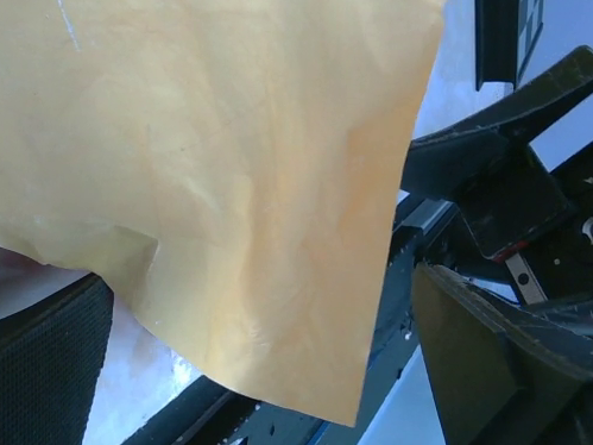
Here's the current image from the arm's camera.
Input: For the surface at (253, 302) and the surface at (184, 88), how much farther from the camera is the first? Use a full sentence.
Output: The camera's distance to the surface at (253, 302) is greater than its distance to the surface at (184, 88) by 3.7 cm.
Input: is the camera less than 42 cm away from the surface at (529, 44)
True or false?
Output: false
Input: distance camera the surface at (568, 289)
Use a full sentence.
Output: The distance between the camera and the surface at (568, 289) comes out to 25.5 cm.
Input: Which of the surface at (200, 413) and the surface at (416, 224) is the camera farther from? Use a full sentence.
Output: Of the surface at (200, 413) and the surface at (416, 224), the one sitting further away is the surface at (416, 224).
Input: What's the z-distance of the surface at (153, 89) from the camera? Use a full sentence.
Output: Along the camera's viewing axis, the surface at (153, 89) is 16.5 cm out.
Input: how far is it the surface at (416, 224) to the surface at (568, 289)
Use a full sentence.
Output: From the surface at (416, 224) to the surface at (568, 289) it is 19.2 cm.
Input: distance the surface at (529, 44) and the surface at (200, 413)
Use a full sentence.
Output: As the crow flies, the surface at (529, 44) to the surface at (200, 413) is 52.3 cm.
